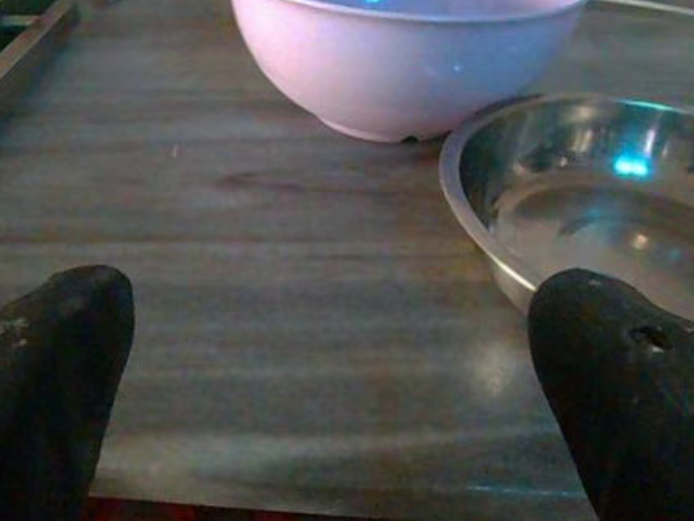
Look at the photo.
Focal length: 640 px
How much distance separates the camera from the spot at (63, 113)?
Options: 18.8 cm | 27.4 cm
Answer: 27.4 cm
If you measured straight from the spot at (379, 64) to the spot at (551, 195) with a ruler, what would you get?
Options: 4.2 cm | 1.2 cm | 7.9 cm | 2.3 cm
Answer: 7.9 cm
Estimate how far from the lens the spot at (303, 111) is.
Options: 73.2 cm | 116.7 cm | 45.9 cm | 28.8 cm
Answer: 28.8 cm
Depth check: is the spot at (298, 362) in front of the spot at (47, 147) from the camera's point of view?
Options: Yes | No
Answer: Yes
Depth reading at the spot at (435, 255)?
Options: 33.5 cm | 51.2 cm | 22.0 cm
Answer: 22.0 cm
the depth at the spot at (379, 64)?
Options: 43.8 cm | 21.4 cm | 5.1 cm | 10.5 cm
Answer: 21.4 cm
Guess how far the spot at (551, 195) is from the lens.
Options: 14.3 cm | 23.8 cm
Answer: 23.8 cm
